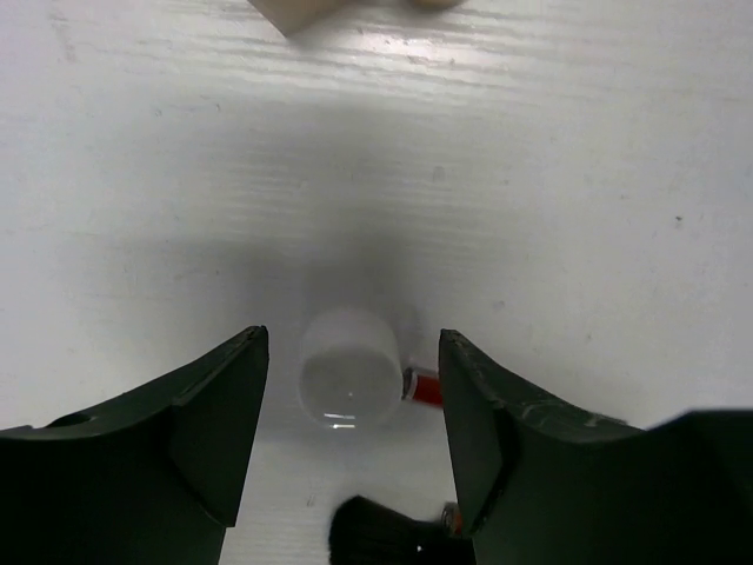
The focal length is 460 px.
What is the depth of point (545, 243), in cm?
16.5
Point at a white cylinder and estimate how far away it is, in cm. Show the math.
Location: (351, 379)
Edges: (302, 369), (400, 369)
Size in the image = 400 - 302 = 98 px
True size: about 3.8 cm
Distance = focal length * true size / size in the image = 460 * 3.8 / 98 = 17.8 cm
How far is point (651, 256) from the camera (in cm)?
16.9
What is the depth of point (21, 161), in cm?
14.8
